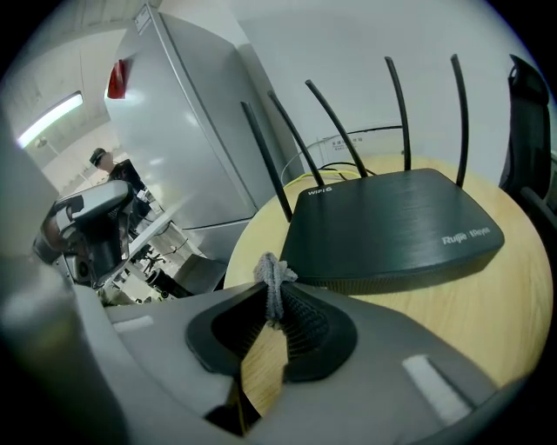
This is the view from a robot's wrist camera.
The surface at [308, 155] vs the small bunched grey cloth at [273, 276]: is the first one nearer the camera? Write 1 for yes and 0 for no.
0
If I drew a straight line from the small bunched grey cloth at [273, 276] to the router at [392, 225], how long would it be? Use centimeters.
Roughly 12.0 cm
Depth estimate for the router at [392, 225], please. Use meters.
Roughly 0.102 m
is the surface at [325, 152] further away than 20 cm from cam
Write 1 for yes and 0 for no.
1
